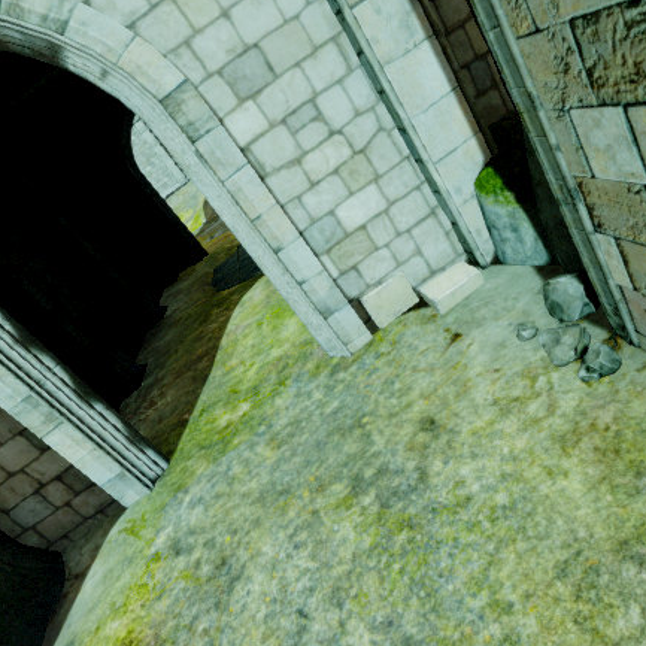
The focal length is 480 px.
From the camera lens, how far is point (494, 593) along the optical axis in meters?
2.63

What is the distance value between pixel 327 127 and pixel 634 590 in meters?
4.25

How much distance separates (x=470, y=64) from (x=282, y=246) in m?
3.07

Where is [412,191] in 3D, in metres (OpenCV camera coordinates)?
(0.98, -1.43, 5.06)

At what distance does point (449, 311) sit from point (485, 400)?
4.74 feet

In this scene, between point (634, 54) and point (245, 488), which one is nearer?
point (634, 54)

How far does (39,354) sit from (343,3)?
4.55 metres

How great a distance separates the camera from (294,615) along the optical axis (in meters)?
3.30

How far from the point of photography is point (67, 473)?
5.58 metres

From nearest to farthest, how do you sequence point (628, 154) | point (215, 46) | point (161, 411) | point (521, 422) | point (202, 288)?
point (628, 154) → point (521, 422) → point (215, 46) → point (161, 411) → point (202, 288)

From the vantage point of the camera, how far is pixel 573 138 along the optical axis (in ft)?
7.95

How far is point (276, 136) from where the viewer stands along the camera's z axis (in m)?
4.62

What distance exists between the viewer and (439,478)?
136 inches

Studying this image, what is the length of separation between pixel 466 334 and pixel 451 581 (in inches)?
89.6

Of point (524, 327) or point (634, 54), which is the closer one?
point (634, 54)

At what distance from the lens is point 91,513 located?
5828mm

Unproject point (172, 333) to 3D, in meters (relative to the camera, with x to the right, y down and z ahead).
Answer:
(-3.31, 0.20, 10.76)

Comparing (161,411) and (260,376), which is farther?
(161,411)

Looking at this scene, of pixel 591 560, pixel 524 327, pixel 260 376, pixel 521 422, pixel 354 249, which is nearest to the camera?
pixel 591 560

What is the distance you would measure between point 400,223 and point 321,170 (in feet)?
3.41

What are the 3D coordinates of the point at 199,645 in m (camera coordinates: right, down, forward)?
(-0.88, 2.31, 3.60)

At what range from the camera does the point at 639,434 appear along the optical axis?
2786mm

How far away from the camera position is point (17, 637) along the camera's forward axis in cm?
464
